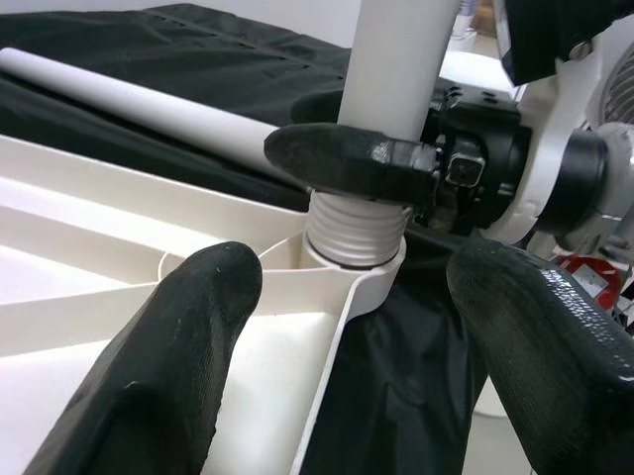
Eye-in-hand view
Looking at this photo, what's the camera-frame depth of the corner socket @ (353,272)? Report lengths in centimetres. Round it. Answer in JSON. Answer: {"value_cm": 19}
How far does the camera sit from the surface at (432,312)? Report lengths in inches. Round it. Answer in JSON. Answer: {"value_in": 9}
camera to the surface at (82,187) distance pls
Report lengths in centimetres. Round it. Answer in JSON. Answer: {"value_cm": 24}
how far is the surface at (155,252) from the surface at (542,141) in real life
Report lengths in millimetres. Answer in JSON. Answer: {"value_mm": 172}
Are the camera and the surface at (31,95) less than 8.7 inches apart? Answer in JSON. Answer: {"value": false}
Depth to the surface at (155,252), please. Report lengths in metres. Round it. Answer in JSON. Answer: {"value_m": 0.19}
